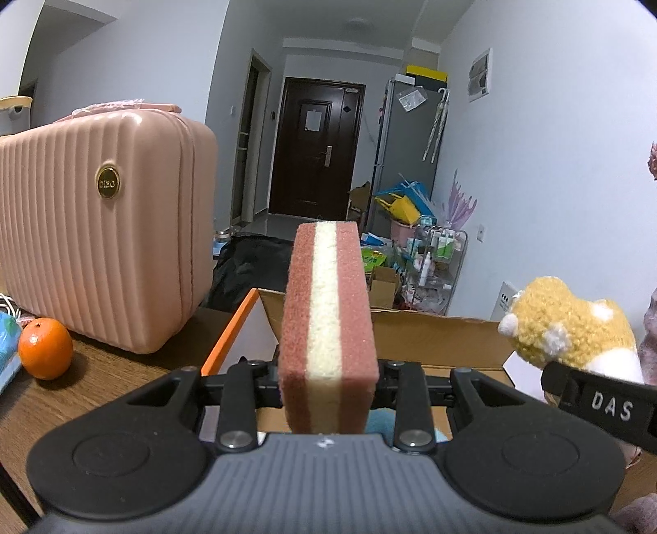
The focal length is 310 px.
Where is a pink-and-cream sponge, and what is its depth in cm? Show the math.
Pixel: (326, 324)
Edge pixels: (281, 327), (373, 327)
Span in the image = 373 - 281 = 92 px
Actual span ≈ 3.1 cm
Depth = focal length × actual span / span in the image = 310 × 3.1 / 92 = 10.4 cm
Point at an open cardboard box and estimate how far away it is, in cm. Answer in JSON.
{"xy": [431, 336], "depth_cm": 31.9}
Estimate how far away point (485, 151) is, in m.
1.56
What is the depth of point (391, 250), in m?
2.54
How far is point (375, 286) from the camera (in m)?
1.97
